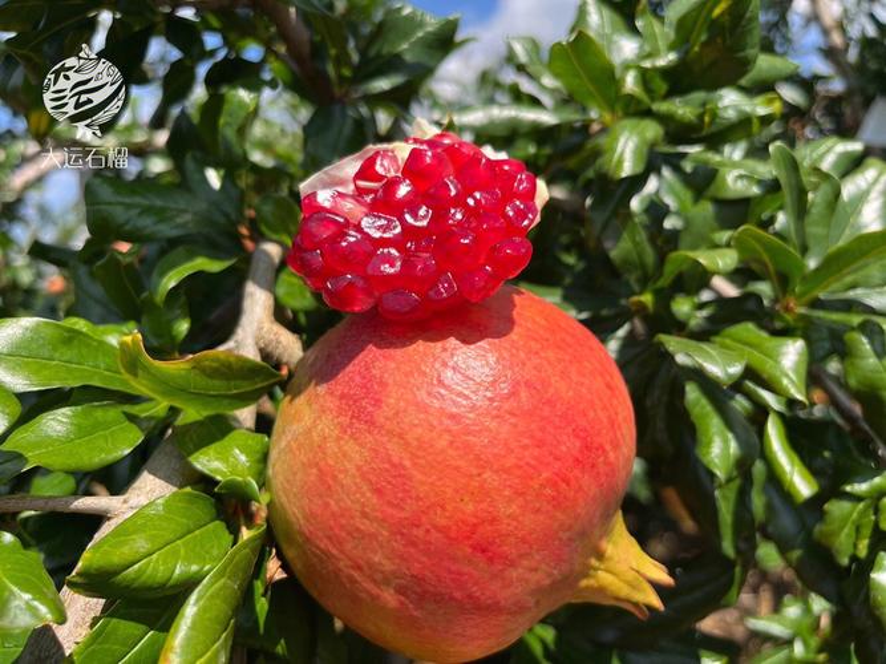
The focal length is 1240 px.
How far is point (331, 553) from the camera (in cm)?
32.9
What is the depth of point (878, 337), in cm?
37.8
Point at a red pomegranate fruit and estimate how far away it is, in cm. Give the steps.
Position in the image: (415, 226)
Endpoints: (290, 252), (545, 199)
Span in pixels = sqrt((545 - 290)**2 + (252 - 199)**2) = 260 px
Actual span ~ 7.2 cm
Depth = focal length * actual span / span in pixels = 1240 * 7.2 / 260 = 34.3 cm
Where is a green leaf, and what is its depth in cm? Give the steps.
Position in the image: (156, 550)
Endpoints: (69, 587), (221, 521)
Span in pixels = sqrt((221 - 69)**2 + (587 - 521)**2) = 166 px
Actual span ~ 4.3 cm
Depth = focal length * actual span / span in pixels = 1240 * 4.3 / 166 = 32.1 cm
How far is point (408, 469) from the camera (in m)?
0.319
